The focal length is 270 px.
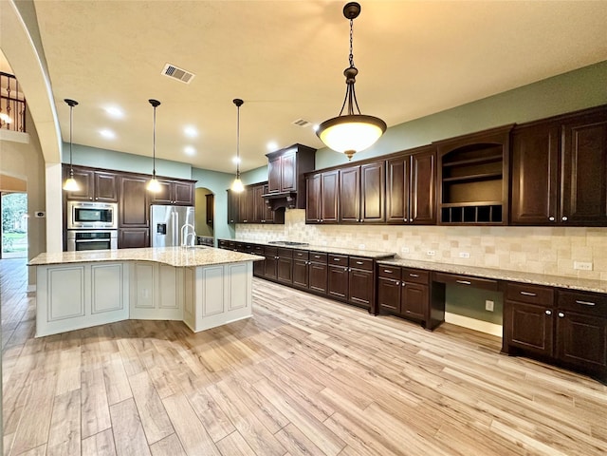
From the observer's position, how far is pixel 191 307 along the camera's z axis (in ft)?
11.7

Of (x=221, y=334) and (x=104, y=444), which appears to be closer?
(x=104, y=444)

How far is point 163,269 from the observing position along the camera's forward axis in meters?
3.78

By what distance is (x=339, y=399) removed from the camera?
2246 mm

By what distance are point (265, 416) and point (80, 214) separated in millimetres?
5516

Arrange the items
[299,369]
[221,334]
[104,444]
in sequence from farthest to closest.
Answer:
[221,334] > [299,369] > [104,444]

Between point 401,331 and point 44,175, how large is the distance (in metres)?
6.90

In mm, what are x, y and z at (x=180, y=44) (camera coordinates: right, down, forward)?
(-1171, -1750, 2564)

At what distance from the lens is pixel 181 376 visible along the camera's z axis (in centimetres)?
251

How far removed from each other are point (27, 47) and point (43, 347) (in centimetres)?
303

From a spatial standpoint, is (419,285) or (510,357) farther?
(419,285)

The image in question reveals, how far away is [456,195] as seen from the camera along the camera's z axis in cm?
382

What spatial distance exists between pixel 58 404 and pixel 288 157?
16.2ft

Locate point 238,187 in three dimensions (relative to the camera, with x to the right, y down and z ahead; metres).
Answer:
(-1.03, -0.64, 4.24)

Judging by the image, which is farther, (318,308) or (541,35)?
(318,308)

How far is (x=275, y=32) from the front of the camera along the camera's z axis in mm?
2406

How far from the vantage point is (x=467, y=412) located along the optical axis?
83.7 inches

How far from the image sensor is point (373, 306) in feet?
13.5

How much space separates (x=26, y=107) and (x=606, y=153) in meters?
8.73

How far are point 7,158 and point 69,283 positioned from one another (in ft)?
11.5

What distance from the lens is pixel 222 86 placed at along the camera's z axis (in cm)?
330

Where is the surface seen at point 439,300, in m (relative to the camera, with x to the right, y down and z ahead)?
(1.91, 1.02, 3.78)

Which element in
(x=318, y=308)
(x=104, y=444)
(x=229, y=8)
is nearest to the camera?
(x=104, y=444)
